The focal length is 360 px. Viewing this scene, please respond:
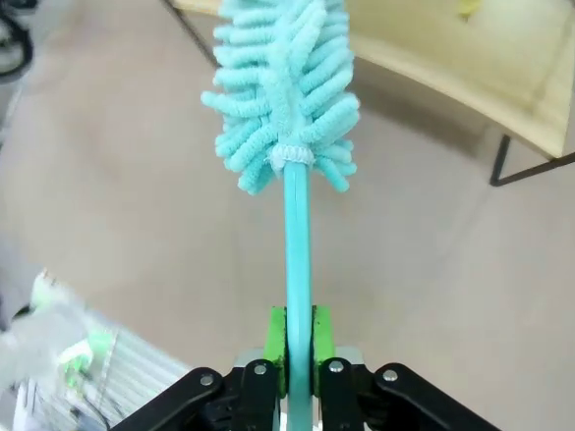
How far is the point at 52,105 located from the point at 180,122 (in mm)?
310

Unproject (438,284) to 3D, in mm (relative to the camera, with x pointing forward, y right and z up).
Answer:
(392, 178, -79)

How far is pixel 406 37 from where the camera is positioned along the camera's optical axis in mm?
290

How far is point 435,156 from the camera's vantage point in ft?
1.308

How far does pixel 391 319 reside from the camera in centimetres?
40.4

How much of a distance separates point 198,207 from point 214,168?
0.057 m

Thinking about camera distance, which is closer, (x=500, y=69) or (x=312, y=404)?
(x=312, y=404)

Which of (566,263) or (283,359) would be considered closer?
(283,359)

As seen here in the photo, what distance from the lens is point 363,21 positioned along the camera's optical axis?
0.983 feet

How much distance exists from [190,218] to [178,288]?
0.098 metres

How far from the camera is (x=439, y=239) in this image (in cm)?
39.4

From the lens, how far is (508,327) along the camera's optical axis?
366 mm

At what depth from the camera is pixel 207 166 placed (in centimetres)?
47.0

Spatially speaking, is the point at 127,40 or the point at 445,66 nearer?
the point at 445,66

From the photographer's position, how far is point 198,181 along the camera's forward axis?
0.473 m

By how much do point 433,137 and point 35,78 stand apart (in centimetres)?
74.4

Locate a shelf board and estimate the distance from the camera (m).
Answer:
[487, 69], 0.268 m

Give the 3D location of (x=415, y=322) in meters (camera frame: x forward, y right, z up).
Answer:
(0.397, 0.153, -0.126)
